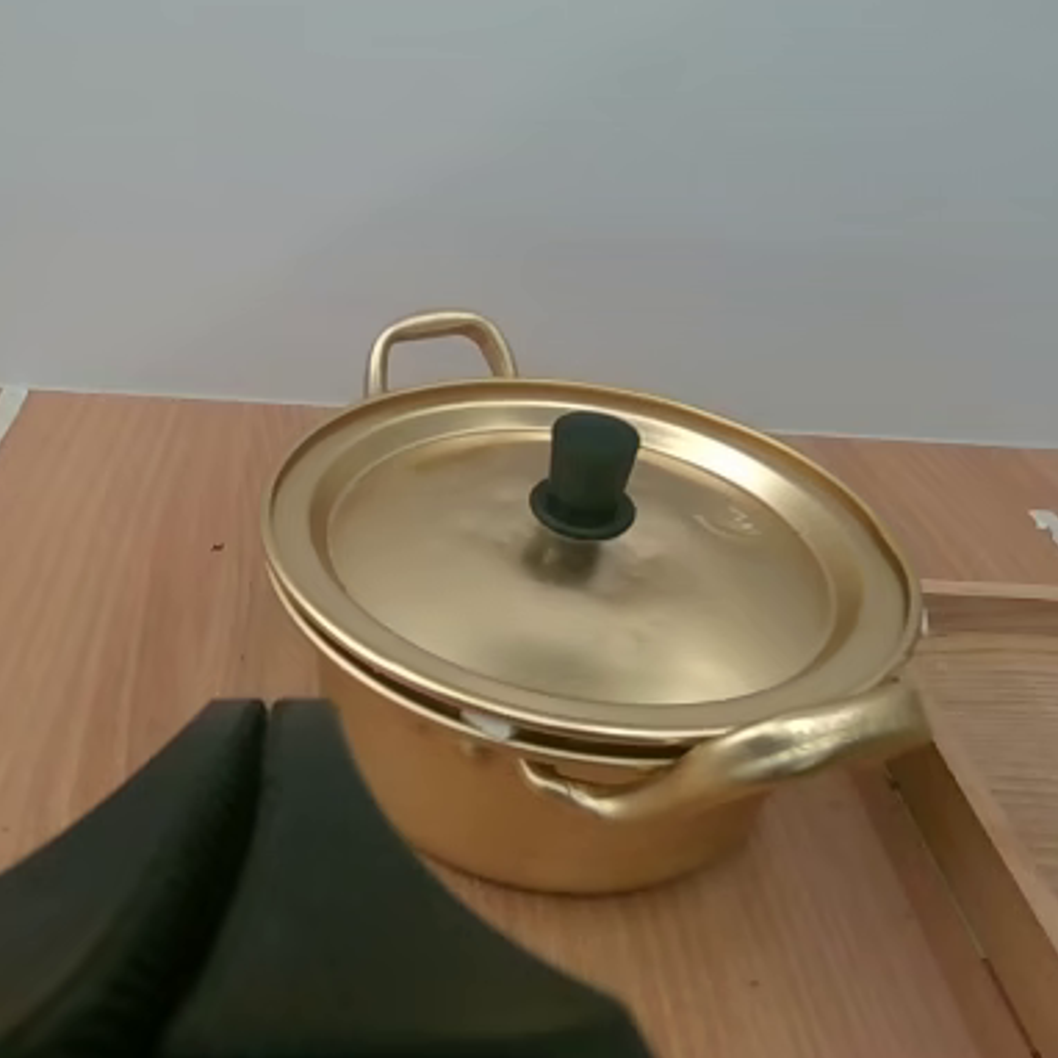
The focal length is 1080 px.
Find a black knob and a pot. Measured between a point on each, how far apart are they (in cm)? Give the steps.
Black knob: pixel (583, 505), depth ~ 27.7 cm
Pot: pixel (596, 616), depth ~ 25.4 cm
Gap across the image ~ 2.6 cm
Depth gap = 27.7 - 25.4 = 2.3 cm
Distance = sqrt(gap across the image**2 + depth gap**2) = sqrt(2.6**2 + 2.3**2) = 3.5 cm
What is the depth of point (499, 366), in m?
0.371
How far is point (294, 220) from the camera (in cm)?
45.1
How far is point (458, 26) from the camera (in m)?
0.411
